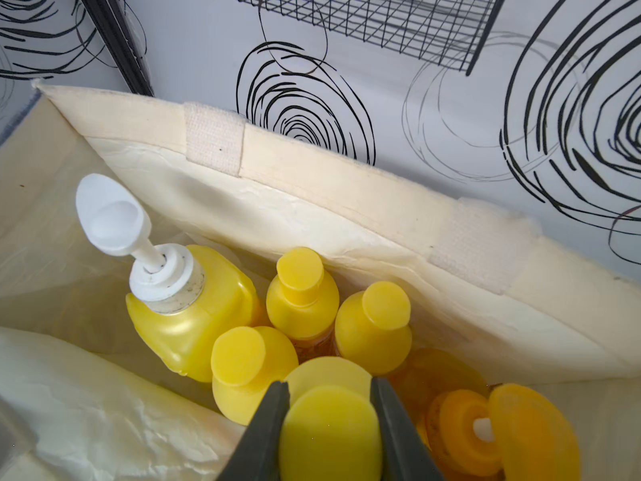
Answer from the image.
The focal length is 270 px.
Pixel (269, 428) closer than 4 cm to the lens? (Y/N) N.
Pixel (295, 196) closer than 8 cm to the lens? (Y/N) N.
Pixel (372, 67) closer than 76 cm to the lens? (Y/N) Y.
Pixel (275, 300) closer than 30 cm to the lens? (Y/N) Y.
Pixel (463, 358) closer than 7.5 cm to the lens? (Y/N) N.
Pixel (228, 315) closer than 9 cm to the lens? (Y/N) N.
